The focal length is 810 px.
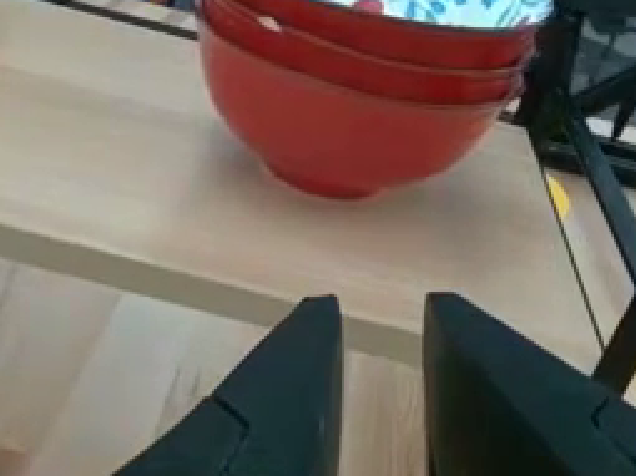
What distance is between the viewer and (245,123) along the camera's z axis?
26.4 centimetres

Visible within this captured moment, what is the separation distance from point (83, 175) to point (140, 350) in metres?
0.17

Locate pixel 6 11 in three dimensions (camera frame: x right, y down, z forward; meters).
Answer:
(-0.150, -0.109, 0.381)

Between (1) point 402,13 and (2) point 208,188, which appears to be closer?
(2) point 208,188

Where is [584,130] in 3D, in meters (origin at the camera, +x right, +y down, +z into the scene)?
(0.104, -0.042, 0.314)

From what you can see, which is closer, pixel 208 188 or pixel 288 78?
pixel 288 78

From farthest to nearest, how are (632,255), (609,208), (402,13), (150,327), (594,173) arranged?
(150,327) > (402,13) > (594,173) > (609,208) > (632,255)

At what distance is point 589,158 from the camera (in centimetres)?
28.8

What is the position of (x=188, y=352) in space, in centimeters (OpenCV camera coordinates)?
(-6.8, 5.9, 42.4)

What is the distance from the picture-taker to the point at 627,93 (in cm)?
72.8

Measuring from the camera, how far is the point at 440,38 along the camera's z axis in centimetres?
22.4

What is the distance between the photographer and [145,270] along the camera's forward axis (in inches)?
9.14

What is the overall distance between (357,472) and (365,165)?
178mm

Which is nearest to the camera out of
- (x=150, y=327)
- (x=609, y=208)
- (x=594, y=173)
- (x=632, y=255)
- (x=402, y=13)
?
(x=632, y=255)

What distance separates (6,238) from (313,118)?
0.10 m

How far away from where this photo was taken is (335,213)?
0.28m

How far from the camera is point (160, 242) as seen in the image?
0.791 feet

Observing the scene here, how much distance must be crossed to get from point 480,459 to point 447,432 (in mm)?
11

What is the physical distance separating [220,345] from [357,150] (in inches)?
8.29

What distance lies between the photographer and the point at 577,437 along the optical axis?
6.7cm

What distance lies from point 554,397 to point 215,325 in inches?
15.13

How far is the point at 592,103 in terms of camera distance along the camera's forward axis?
737mm
